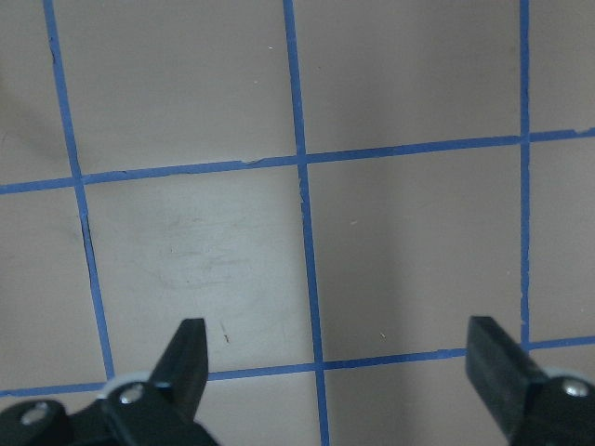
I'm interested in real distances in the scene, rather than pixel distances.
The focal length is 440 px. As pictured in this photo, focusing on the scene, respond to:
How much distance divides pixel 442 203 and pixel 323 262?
0.144 meters

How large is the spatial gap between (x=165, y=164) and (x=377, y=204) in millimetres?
230

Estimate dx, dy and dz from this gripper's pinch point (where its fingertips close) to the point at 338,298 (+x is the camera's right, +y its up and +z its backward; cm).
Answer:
(2.6, -4.8, -32.9)

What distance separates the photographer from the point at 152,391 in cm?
10.2

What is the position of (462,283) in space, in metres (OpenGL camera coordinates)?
(0.176, -0.070, -0.488)

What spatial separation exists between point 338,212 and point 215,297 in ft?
0.548

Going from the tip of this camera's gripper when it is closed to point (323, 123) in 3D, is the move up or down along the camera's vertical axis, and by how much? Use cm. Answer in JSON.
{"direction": "up", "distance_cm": 14.2}

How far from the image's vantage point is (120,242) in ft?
1.549

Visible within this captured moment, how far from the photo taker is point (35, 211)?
46.5cm

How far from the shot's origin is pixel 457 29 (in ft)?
1.450

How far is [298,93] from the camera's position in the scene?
45.0 cm

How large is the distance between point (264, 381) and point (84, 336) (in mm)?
210

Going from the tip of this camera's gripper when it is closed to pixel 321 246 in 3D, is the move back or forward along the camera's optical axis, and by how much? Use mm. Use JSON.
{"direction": "forward", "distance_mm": 318}

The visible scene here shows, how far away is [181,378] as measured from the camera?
116mm

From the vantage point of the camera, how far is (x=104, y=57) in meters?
0.440

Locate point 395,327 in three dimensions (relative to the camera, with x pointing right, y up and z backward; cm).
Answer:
(10.3, -12.1, -49.5)

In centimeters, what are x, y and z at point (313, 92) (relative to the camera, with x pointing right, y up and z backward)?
(0.9, 13.4, -45.0)

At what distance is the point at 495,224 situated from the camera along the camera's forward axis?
47.7 cm

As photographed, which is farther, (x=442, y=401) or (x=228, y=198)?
(x=442, y=401)

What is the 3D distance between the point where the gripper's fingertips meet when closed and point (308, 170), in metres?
0.318

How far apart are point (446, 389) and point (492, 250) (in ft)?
0.567

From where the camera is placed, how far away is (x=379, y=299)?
489mm

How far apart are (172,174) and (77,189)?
10.2 centimetres

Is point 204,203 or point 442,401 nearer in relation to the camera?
point 204,203

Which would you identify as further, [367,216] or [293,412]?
[293,412]
